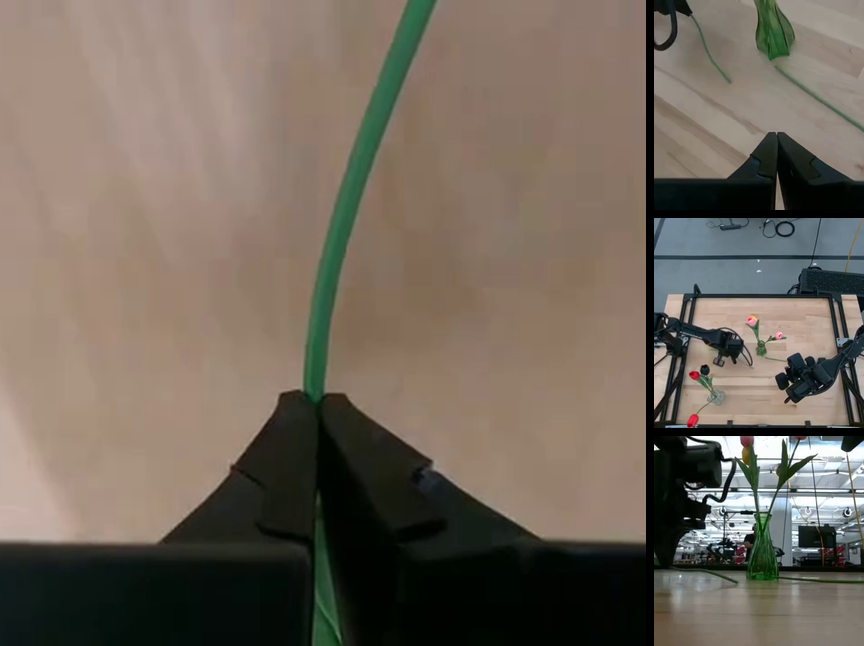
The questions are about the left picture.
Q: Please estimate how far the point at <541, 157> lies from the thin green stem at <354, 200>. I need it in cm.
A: 4 cm
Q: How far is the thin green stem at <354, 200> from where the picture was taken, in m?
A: 0.11 m
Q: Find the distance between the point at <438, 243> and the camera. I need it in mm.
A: 120 mm
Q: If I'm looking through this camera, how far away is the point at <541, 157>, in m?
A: 0.11 m
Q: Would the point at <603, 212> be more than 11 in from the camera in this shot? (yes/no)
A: No
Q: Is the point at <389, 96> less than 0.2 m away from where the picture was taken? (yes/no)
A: Yes
